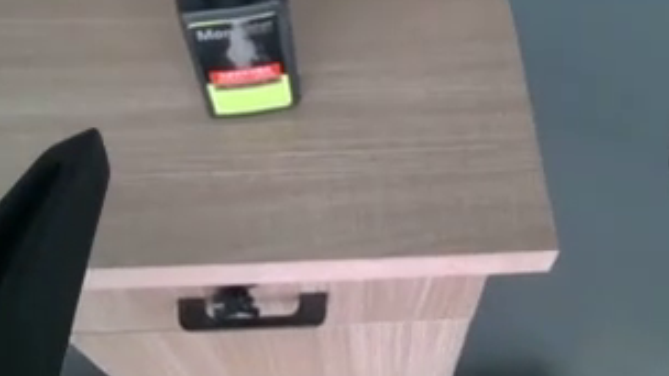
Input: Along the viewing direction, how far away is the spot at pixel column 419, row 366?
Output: It's roughly 66.1 cm from the lens.
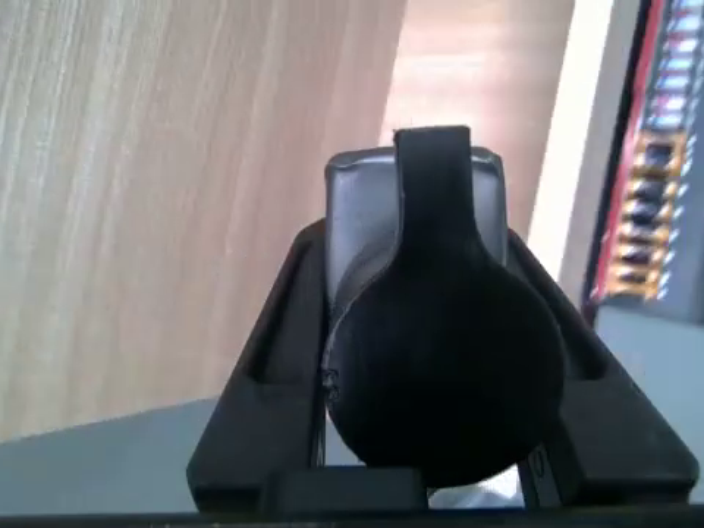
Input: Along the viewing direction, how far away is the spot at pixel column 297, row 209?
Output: It's roughly 47.9 cm from the lens.
